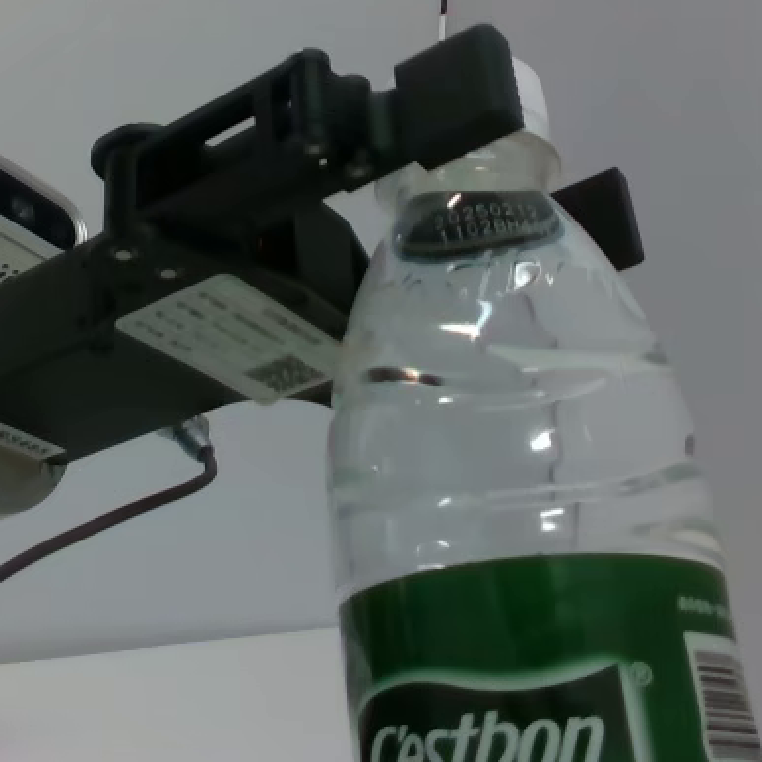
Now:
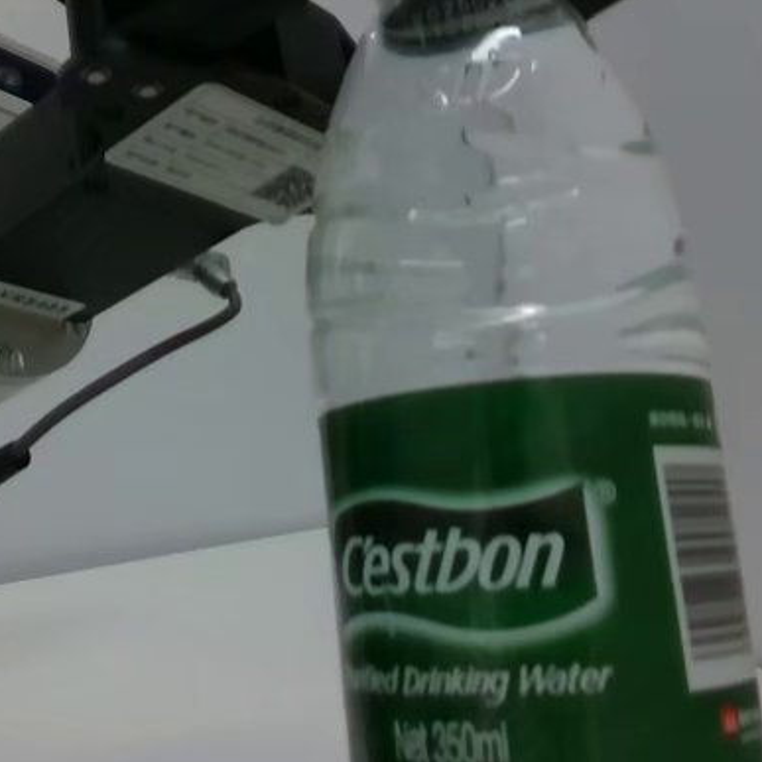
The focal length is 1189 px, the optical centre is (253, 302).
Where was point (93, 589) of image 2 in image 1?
[21, 684]
